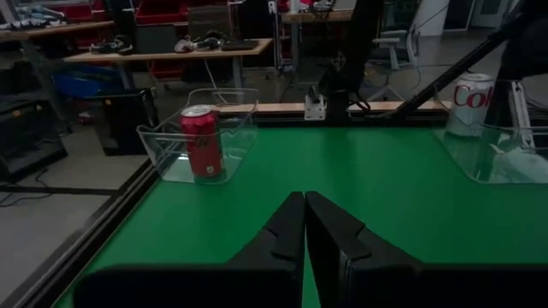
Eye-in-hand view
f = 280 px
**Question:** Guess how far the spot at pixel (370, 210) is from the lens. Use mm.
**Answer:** ~427 mm.

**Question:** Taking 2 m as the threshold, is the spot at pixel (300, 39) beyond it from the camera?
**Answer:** Yes.

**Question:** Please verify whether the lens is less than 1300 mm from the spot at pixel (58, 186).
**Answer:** No.

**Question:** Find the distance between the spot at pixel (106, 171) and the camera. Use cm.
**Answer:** ~227.1 cm.

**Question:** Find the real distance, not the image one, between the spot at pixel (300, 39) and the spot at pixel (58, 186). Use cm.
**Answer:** ~245.0 cm.

